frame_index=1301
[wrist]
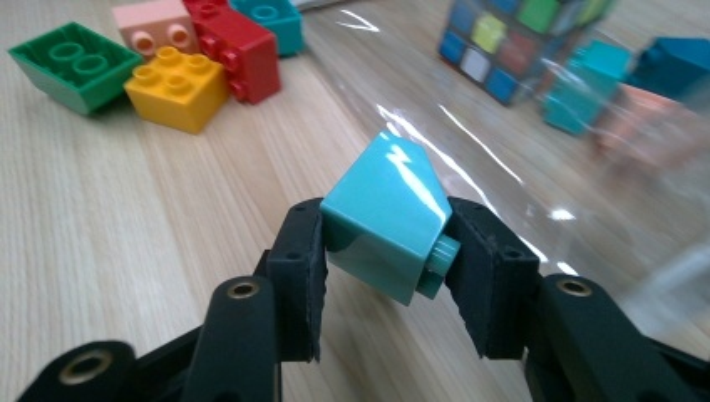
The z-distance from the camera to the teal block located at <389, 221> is 7.7 cm.
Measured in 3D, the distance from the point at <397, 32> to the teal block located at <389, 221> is 19.1 cm.
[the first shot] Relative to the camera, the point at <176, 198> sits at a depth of 14.9 cm.
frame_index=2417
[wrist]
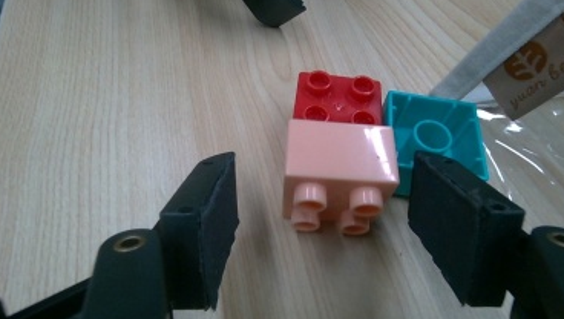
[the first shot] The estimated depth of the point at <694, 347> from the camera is 12.6 cm.
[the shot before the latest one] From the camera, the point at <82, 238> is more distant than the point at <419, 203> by 5.6 cm.
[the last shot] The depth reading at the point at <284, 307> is 10.2 cm.
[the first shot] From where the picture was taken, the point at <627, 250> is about 14.7 cm away.
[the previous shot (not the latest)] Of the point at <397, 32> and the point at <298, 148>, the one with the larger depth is the point at <397, 32>.
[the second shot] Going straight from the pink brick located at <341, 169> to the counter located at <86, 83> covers 11.9 cm.
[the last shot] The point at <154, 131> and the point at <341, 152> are 7.9 cm apart.
